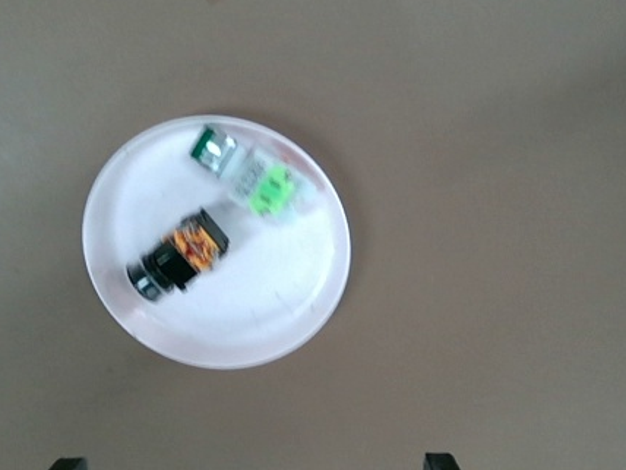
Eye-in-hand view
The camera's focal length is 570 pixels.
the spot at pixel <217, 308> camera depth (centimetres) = 42.4
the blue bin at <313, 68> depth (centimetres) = no blue bin in view
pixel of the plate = <262, 318>
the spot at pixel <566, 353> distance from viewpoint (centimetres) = 44.5
